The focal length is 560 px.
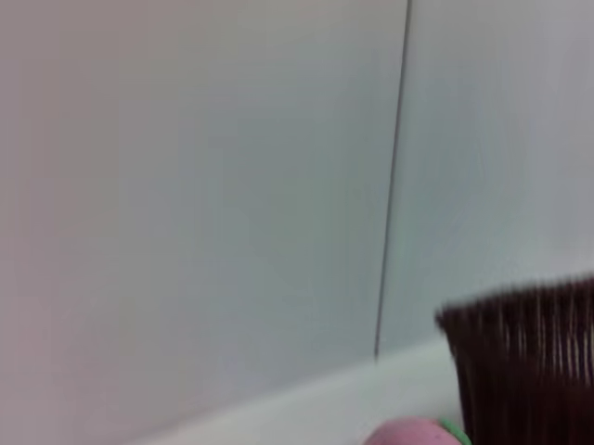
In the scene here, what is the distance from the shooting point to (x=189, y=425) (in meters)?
0.469

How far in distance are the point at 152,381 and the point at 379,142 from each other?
277 millimetres

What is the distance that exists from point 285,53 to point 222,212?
0.423ft

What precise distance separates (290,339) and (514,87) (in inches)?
13.39

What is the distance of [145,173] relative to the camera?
392mm

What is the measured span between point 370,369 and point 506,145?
0.897 feet

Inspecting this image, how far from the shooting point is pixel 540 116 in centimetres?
61.4

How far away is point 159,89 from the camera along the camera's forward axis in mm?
380

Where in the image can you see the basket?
(523, 362)

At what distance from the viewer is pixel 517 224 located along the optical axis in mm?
650

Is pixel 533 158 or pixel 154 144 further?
pixel 533 158

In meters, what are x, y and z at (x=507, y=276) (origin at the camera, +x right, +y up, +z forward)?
(0.254, -0.061, 0.668)

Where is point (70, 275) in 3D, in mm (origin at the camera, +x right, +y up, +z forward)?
(-149, -34, 385)

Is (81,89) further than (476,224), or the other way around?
(476,224)

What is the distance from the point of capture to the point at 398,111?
0.505m

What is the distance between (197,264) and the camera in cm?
43.5

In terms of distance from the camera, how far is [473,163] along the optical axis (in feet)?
1.902
